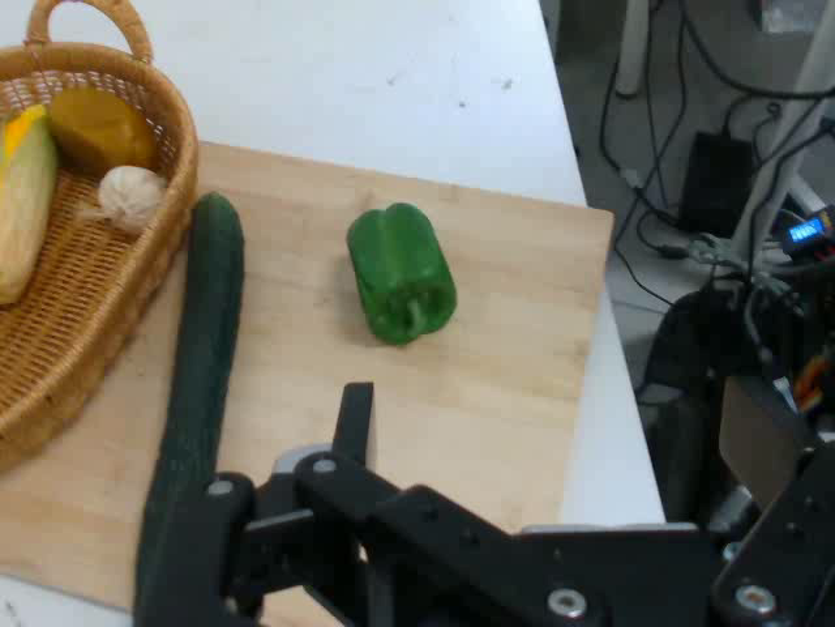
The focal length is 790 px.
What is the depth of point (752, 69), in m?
1.53
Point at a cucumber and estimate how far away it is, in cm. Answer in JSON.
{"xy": [187, 460], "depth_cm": 47.5}
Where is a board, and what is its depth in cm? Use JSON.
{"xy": [476, 399], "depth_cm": 52.3}
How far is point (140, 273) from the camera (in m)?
0.51
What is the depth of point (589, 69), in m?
1.58
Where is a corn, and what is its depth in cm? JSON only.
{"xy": [30, 156], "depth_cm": 59.1}
